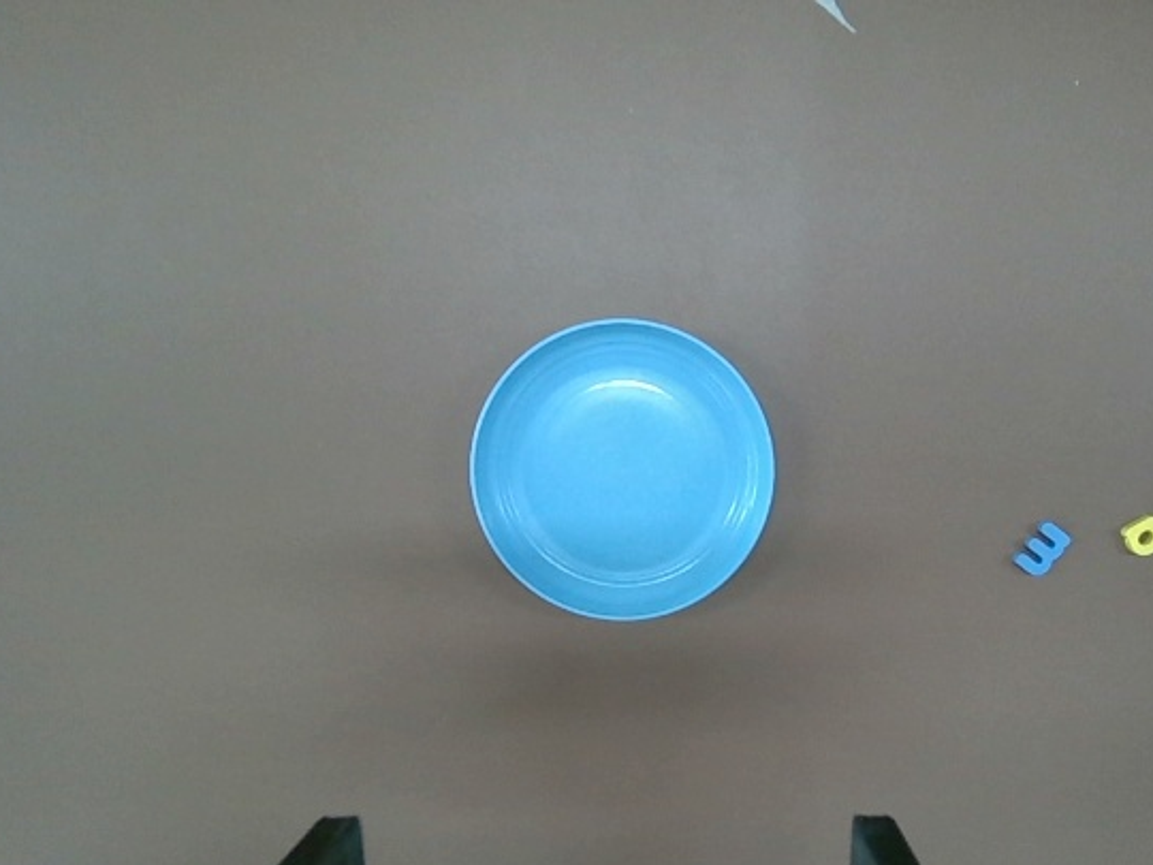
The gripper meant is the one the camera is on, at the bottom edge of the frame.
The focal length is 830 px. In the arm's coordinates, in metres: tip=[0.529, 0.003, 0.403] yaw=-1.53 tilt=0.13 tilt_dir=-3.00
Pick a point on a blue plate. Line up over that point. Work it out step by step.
Blue plate: at (624, 449)
Spot straight below the gripper: (638, 485)
Gap right in the picture ≈ -0.009 m
Gap up in the picture ≈ 0.024 m
Picture right, in the arm's axes = (cos(yaw), sin(yaw)) = (cos(-1.53), sin(-1.53)) = (0.041, -0.999)
Picture up, in the arm's axes = (-sin(yaw), cos(yaw)) = (0.999, 0.041)
Move = gap right × picture right + gap up × picture up = -0.009 × (0.041, -0.999) + 0.024 × (0.999, 0.041) = (0.024, 0.010) m
New position = tip + move = (0.529, 0.003) + (0.024, 0.010) = (0.553, 0.013) m
Distance to move = √(0.024² + 0.010²) = 0.026 m
Lined up before the move (within 0.02 m)? 0.026 ≥ 0.02, so no
